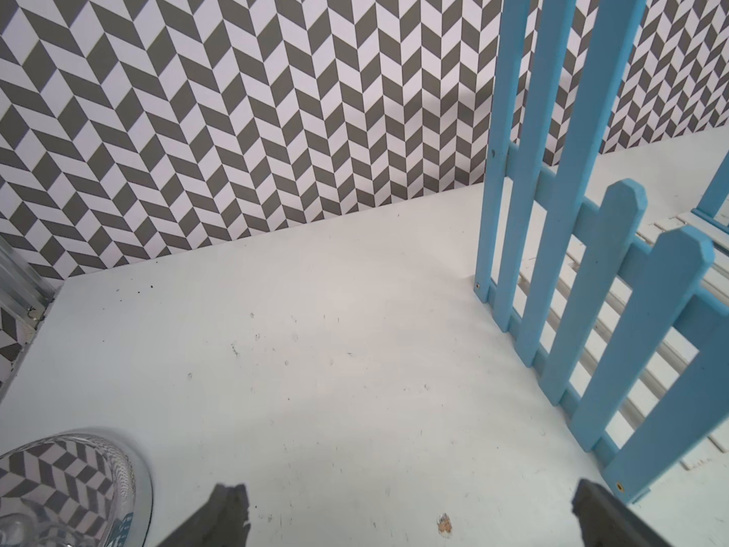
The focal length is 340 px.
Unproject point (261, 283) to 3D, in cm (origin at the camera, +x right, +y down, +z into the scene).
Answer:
(-11.7, 1.3, 40.8)

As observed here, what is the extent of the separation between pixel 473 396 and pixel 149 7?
0.440m

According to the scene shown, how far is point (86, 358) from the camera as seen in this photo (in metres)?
0.359

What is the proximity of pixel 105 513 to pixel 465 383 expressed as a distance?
274mm

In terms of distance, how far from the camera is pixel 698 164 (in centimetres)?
50.3

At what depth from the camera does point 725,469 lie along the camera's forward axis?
206mm

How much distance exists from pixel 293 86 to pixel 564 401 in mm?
406

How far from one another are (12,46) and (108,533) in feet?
1.301

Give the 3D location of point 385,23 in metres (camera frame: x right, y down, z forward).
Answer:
(0.026, -0.259, 0.395)

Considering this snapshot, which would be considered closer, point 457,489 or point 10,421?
point 457,489

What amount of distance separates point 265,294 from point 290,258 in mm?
61

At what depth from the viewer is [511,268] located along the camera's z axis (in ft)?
0.887

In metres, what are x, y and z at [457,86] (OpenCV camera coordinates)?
(0.123, -0.228, 0.452)

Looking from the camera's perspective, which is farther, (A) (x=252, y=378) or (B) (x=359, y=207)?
(B) (x=359, y=207)

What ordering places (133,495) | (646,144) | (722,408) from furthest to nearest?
(646,144)
(133,495)
(722,408)

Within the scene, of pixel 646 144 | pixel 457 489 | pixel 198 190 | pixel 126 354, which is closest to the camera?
pixel 457 489

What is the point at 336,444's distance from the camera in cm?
25.8

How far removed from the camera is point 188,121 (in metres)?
0.405

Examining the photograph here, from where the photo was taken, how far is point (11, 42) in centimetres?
34.4

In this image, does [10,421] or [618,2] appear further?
[10,421]

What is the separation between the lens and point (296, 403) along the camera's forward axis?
28.8 cm

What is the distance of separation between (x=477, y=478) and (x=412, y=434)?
0.053 m

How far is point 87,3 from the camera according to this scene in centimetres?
33.9
